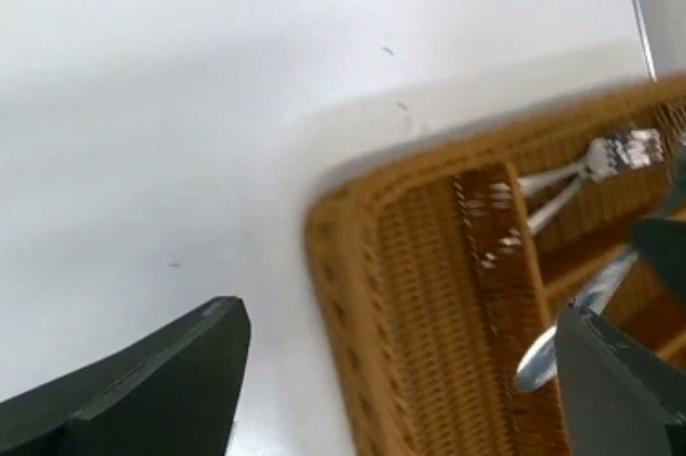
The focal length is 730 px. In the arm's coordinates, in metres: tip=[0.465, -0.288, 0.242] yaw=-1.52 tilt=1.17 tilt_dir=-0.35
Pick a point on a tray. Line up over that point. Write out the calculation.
Tray: at (425, 341)
Spot straight below the gripper: (66, 319)
Offset right in the picture ≈ 0.204 m
Offset up in the picture ≈ -0.010 m
Picture right, in the arm's axes = (cos(yaw), sin(yaw)) = (cos(-1.52), sin(-1.52)) = (0.051, -0.999)
Picture up, in the arm's axes = (-sin(yaw), cos(yaw)) = (0.999, 0.051)
Move = offset right * picture right + offset up * picture up = 0.204 * (0.051, -0.999) + (-0.010) * (0.999, 0.051) = (0.000, -0.204) m
Goal = tip + move = (0.465, -0.288) + (0.000, -0.204) = (0.465, -0.492) m
Distance to move = sqrt(0.000^2 + (-0.204)^2) = 0.204 m
Already lined up (within 0.02 m)? 0.204 >= 0.02, so no
